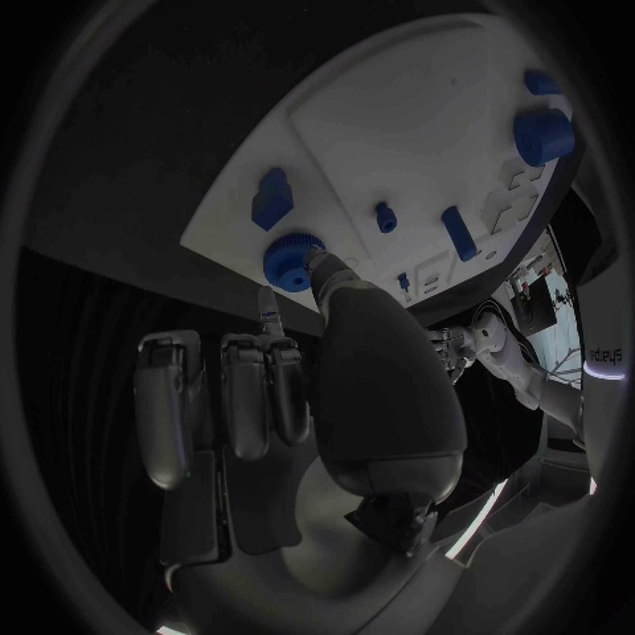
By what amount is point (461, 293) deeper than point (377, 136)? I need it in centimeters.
31.5

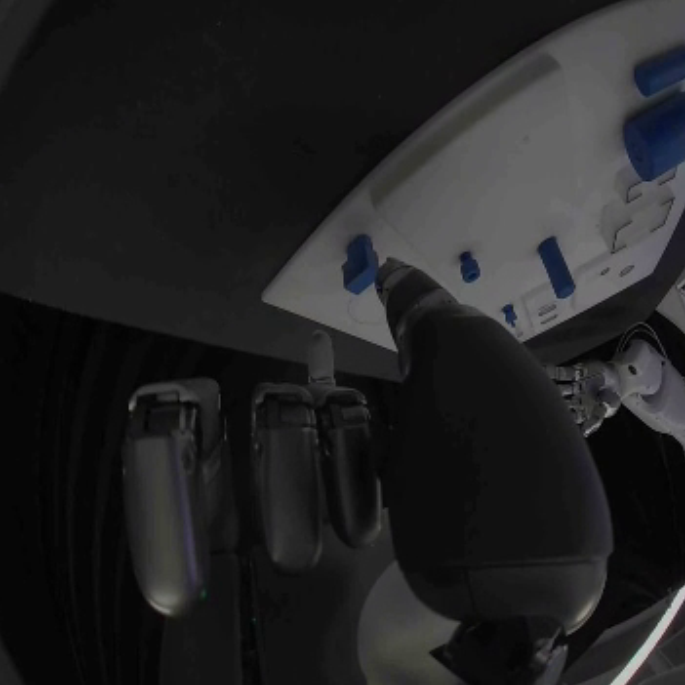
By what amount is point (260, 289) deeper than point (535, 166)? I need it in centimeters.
10.1

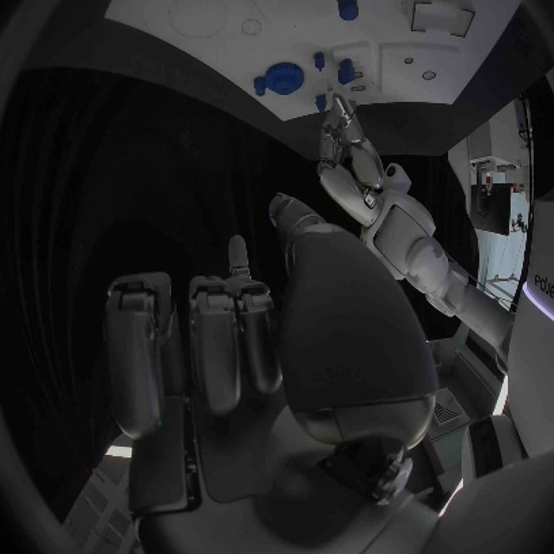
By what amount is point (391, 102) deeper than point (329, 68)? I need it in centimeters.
5.9

